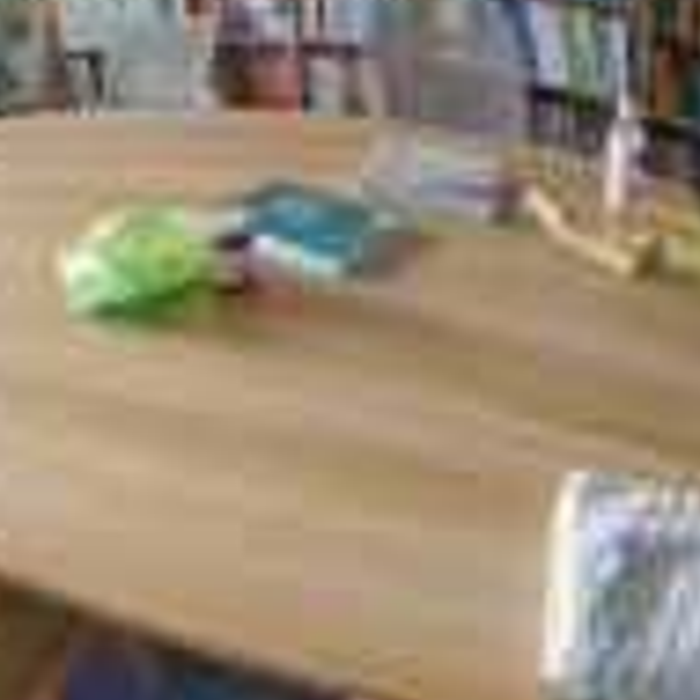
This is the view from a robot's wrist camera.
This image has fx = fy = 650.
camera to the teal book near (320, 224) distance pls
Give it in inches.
34.3 in
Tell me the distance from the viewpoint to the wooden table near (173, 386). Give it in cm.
61.3 cm
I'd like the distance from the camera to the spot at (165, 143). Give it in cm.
125.7 cm
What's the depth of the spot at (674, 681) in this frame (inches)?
14.1 in
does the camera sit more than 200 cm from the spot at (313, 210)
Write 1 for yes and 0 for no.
0
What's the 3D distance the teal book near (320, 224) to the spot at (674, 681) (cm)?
69.3 cm
